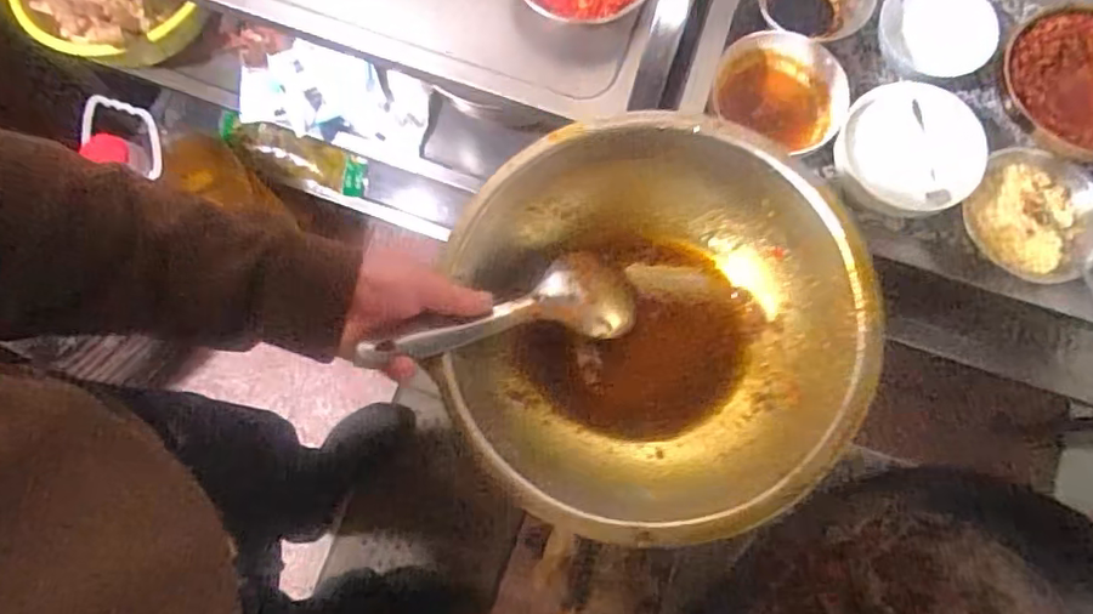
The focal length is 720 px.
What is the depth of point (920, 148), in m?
0.73
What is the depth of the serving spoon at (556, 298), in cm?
54.0
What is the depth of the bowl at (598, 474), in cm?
53.2
